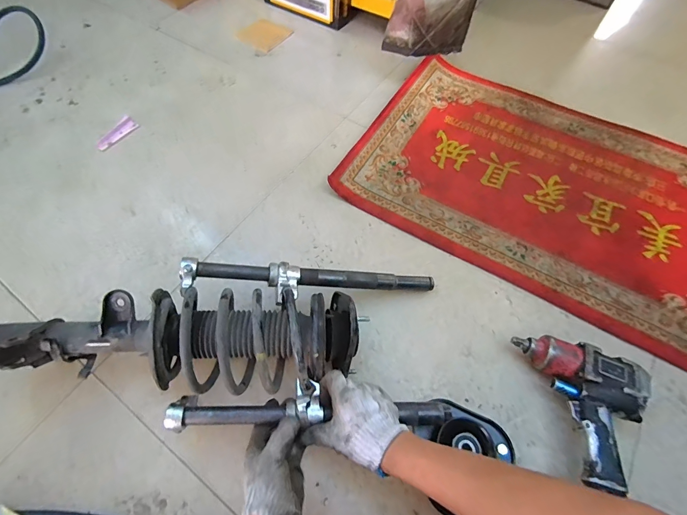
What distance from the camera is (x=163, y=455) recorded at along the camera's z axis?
1.746 ft

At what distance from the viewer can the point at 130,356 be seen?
1.952ft

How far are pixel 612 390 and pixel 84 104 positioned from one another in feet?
4.479

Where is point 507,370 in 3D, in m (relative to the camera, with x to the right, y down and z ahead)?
(0.284, 0.195, 0.620)

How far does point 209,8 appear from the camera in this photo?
46.18 inches

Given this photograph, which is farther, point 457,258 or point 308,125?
point 308,125

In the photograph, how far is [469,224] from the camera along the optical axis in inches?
30.01

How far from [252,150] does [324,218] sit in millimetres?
275

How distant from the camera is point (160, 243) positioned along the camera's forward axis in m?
0.715

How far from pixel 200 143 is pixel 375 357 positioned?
669mm

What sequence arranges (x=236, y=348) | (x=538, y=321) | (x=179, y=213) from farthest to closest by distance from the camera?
(x=179, y=213)
(x=538, y=321)
(x=236, y=348)

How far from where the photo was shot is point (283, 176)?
815mm

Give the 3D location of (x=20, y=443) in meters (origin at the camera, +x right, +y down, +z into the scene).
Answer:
(-0.521, 0.299, 0.535)

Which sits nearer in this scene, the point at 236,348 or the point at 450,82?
the point at 236,348

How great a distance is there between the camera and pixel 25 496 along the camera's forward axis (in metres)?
0.504

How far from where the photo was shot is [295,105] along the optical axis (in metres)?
0.939

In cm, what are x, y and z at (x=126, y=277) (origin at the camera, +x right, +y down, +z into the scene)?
(-44.5, 4.0, 67.5)

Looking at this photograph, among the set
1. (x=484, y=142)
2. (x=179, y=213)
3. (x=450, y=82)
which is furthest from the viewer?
(x=450, y=82)

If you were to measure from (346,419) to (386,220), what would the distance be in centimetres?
43.1

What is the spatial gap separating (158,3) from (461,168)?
1.269 m

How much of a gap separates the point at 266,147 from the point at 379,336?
1.795 ft

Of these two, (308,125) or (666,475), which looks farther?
(308,125)

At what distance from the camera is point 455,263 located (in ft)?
2.338
